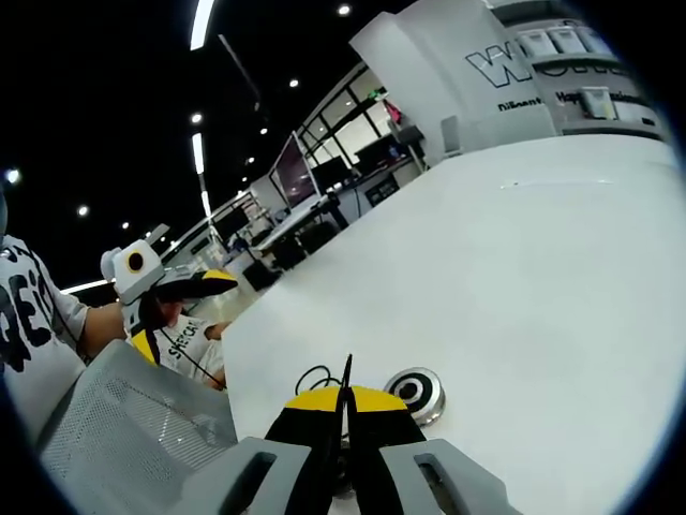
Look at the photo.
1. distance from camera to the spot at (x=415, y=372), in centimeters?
13.9
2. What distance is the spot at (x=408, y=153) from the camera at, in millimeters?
2289
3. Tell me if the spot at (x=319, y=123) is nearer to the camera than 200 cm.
No
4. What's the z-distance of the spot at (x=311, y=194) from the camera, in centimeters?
69.0
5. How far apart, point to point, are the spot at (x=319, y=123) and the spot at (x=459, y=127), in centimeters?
306.4
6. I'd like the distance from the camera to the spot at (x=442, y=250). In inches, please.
11.5
